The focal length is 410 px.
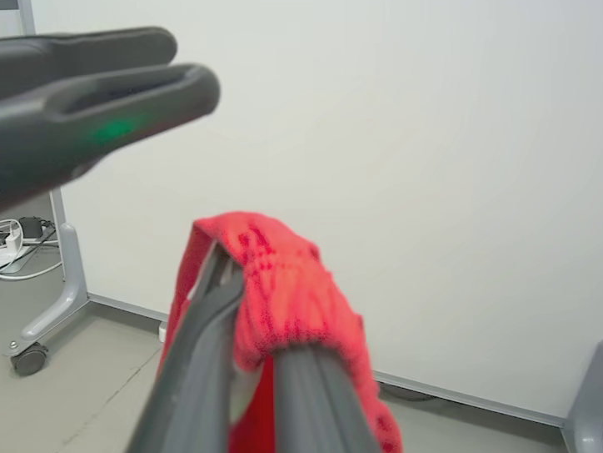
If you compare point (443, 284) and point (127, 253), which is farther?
point (127, 253)

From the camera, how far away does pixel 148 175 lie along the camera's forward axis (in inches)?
27.95

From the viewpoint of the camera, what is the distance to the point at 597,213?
1.799 feet

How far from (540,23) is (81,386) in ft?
3.01

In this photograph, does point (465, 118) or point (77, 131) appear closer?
point (77, 131)

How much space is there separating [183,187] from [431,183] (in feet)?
1.32

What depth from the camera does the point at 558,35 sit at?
0.48 m

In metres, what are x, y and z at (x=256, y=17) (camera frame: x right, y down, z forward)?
(-0.062, -0.294, 0.557)

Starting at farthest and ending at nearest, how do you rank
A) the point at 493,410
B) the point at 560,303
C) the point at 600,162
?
1. the point at 493,410
2. the point at 560,303
3. the point at 600,162

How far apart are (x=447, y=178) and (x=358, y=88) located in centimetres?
17.4

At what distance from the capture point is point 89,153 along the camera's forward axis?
75 mm

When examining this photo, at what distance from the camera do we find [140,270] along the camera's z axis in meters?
0.80

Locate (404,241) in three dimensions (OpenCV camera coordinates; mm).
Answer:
(152, 22, 631)

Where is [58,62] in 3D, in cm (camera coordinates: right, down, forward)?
(-5.8, -3.9, 9.1)

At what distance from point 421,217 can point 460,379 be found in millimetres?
291

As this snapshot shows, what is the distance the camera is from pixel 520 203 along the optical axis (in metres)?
0.57

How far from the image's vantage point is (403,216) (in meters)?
0.61

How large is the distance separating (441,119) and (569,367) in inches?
16.50

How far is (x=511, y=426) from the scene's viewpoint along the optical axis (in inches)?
29.74

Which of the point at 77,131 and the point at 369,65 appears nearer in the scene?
the point at 77,131

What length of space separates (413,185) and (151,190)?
44.9cm

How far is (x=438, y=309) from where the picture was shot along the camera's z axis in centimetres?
65.9

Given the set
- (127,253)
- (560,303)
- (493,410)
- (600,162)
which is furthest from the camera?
(127,253)
